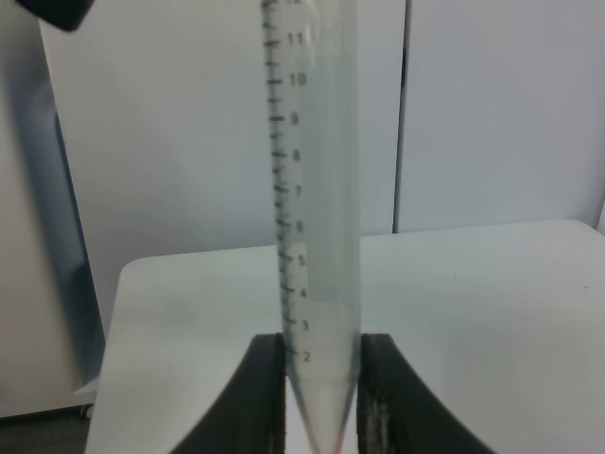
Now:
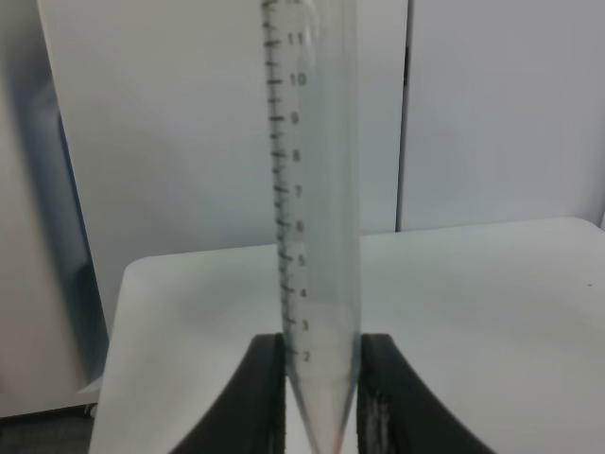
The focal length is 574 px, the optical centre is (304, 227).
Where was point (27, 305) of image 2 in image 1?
[24, 305]
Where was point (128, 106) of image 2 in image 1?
[125, 106]
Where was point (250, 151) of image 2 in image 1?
[248, 152]
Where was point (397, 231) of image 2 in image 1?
[394, 232]
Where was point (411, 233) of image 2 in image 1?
[409, 234]
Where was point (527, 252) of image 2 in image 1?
[525, 253]
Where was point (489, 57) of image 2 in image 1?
[487, 58]
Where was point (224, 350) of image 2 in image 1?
[221, 351]
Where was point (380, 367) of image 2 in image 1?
on the gripper
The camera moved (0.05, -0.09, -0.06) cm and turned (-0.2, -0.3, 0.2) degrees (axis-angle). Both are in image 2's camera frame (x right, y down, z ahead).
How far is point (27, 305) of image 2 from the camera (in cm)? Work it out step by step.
Same point in image 1: (24, 305)
Lens distortion: small
Without the rotation = (24, 305) rotated by (0.2, 0.3, -0.2) degrees = (28, 304)
Shift in x = 28 − 27 = 1 px, too small to triangulate
Depth by eye ≈ 90.8 cm
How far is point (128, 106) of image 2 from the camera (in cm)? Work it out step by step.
Same point in image 1: (125, 106)
Lens distortion: small
Without the rotation = (125, 106) rotated by (0.2, 0.3, -0.2) degrees = (128, 105)
Shift in y = 105 − 106 = -1 px, too small to triangulate
Depth by eye ≈ 59.8 cm
